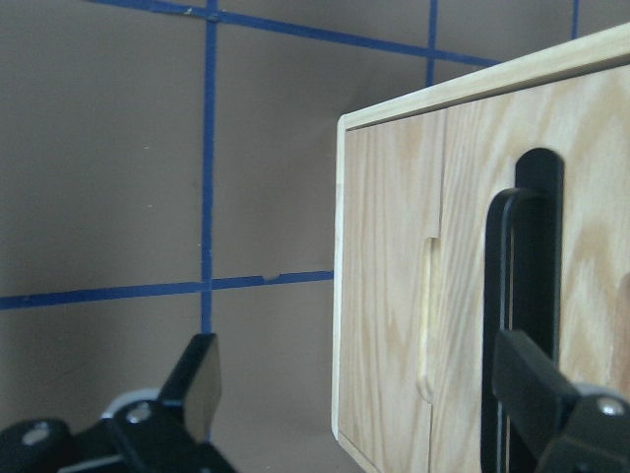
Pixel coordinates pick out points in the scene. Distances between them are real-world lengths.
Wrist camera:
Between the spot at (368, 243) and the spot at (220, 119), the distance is 173 mm.
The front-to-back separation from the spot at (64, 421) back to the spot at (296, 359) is 88 mm.
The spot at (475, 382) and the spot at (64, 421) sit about 328 mm from each other.
